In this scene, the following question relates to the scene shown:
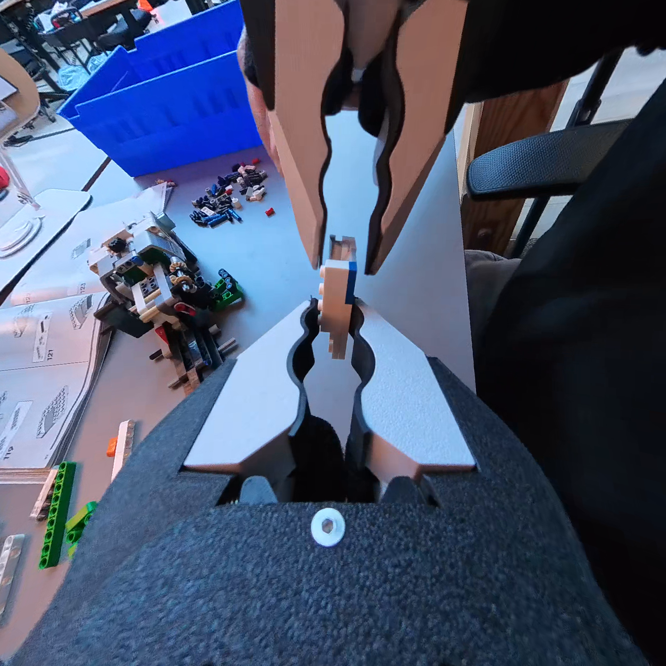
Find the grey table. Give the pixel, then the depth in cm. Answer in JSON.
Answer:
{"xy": [263, 248], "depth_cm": 30.1}

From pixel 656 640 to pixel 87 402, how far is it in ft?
1.416

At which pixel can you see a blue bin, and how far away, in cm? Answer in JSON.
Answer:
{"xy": [162, 104], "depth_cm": 35.4}

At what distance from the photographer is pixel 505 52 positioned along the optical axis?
201 mm

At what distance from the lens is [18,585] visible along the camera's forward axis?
0.662 ft

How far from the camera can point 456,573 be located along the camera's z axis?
44 mm

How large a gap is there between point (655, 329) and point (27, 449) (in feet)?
1.538

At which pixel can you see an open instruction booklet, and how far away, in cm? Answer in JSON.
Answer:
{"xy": [39, 346], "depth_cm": 29.7}

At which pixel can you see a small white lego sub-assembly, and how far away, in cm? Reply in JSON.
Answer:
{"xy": [337, 299], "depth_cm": 11.7}

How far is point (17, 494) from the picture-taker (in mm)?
236

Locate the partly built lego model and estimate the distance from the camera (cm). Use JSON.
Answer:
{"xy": [151, 280], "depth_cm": 24.3}

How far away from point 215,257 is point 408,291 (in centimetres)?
21.8

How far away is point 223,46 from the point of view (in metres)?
0.449

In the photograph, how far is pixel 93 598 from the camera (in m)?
0.044

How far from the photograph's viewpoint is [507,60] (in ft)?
0.675

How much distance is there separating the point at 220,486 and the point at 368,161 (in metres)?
0.359

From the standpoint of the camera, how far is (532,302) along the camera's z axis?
0.243 metres

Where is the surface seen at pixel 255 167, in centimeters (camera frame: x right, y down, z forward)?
(-10.4, -22.1, 37.4)

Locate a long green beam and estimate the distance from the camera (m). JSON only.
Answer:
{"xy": [58, 515], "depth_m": 0.210}

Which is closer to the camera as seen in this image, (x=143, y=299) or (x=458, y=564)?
(x=458, y=564)

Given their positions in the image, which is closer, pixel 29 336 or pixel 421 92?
pixel 421 92

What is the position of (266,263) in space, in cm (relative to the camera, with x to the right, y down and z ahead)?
(-6.9, -7.2, 29.0)

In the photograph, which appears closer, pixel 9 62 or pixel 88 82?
pixel 9 62
